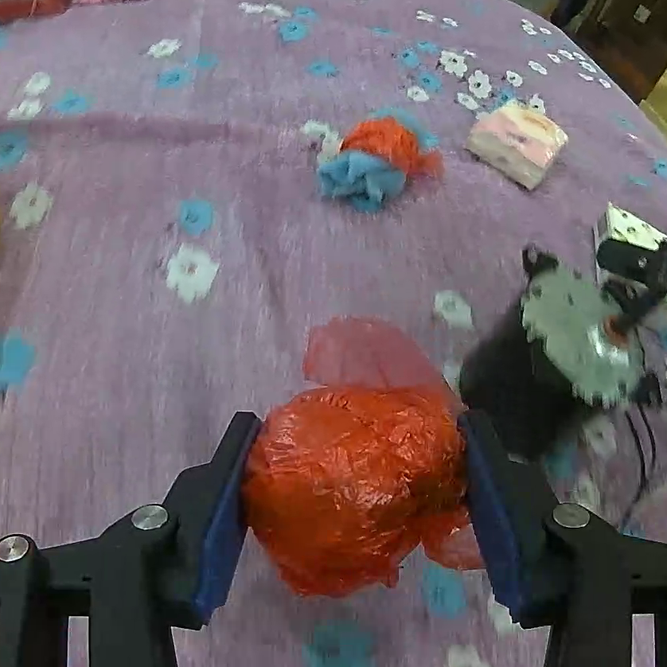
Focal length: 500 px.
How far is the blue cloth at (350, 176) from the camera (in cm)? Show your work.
Actual span ≈ 4.1 cm
Opposite edges: (320, 165), (397, 195)
Span in pixels = sqrt((397 - 320)^2 + (195 - 165)^2) = 83 px
Depth = focal length * actual span / span in pixels = 500 * 4.1 / 83 = 24.7 cm
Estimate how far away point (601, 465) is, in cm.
18.9
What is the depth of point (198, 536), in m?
0.07
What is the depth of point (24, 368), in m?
0.15
